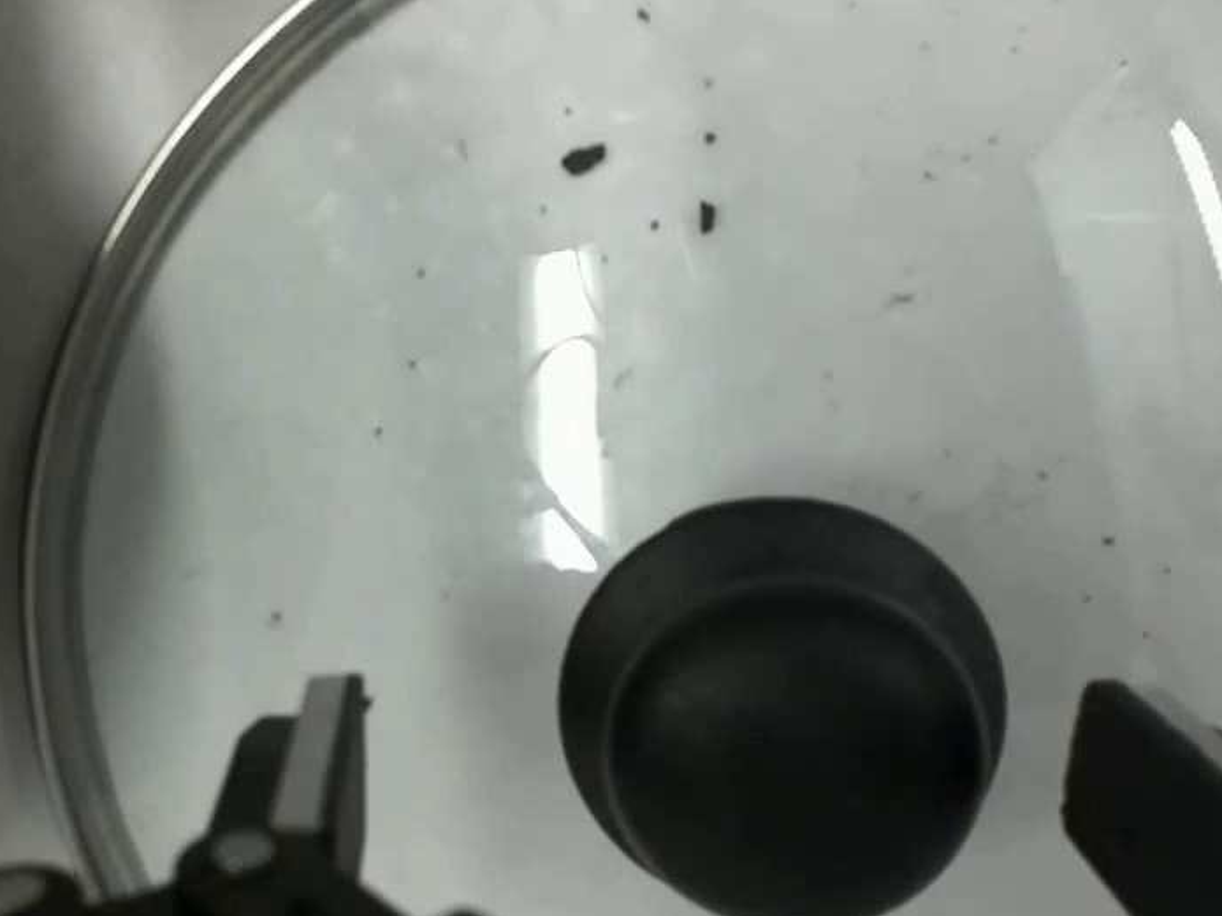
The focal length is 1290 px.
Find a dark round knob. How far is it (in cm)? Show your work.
Pixel: (785, 686)
Edges: (579, 622), (982, 795)
Size in pixels = sqrt((982 - 579)**2 + (795 - 622)**2) = 439 px
True size ~ 6.2 cm
Distance = focal length * true size / size in pixels = 1290 * 6.2 / 439 = 18.2 cm
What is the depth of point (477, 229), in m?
0.208
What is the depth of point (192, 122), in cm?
21.2
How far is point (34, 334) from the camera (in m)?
0.226
